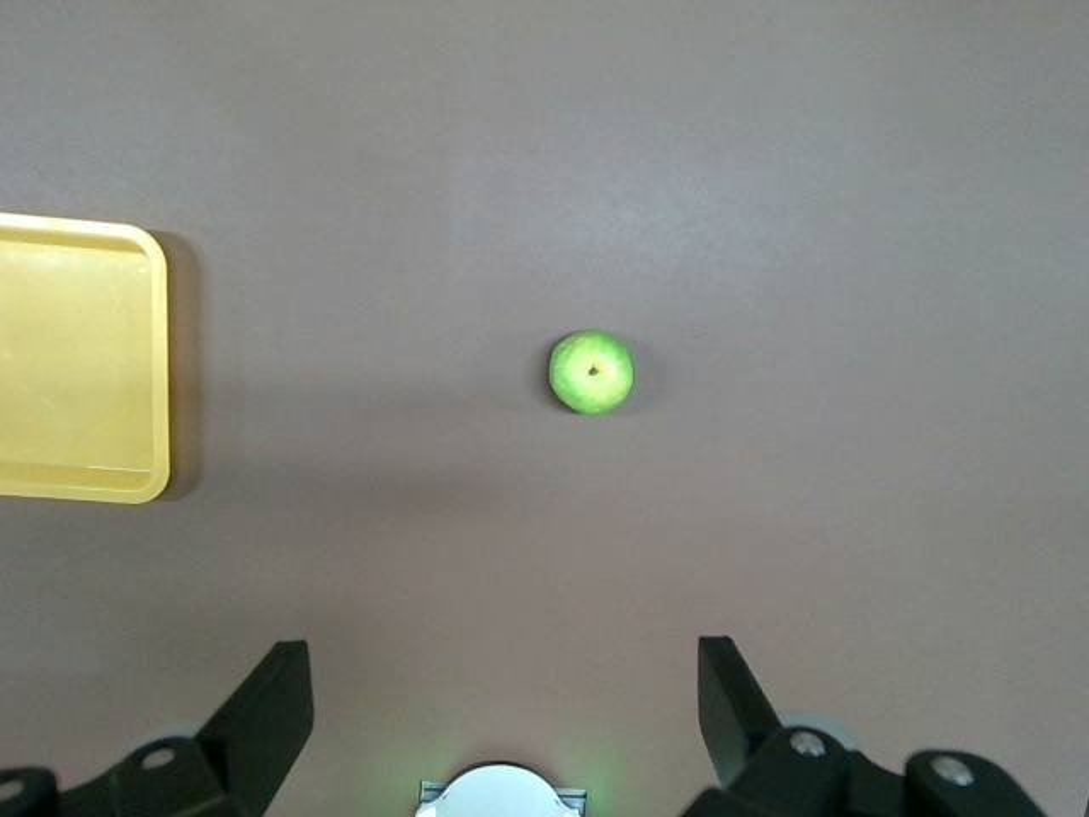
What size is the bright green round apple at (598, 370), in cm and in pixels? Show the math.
Physical span ≈ 7.5 cm
Edge pixels: (549, 377), (632, 366)
Apparent span = √((632 - 549)² + (377 - 366)²) = 84 px
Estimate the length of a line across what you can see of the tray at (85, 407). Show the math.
Physical span ≈ 26.2 cm
Edge pixels: (84, 222), (84, 499)
Apparent span = 499 - 222 = 277 px
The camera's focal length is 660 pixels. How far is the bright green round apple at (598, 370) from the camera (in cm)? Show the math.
Distance from the camera = focal length · physical span / apparent span = 660 · 7.5 / 84 = 58.9 cm
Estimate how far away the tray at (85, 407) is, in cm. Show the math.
Distance from the camera = focal length · physical span / apparent span = 660 · 26.2 / 277 = 62.4 cm
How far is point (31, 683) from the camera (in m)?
0.70
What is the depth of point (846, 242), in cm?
63.6
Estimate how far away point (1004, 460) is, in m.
0.68
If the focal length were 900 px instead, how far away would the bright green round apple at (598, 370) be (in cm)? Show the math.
Distance from the camera = focal length · physical span / apparent span = 900 · 7.5 / 84 = 80.4 cm
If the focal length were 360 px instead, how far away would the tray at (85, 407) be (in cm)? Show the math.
Distance from the camera = focal length · physical span / apparent span = 360 · 26.2 / 277 = 34.1 cm
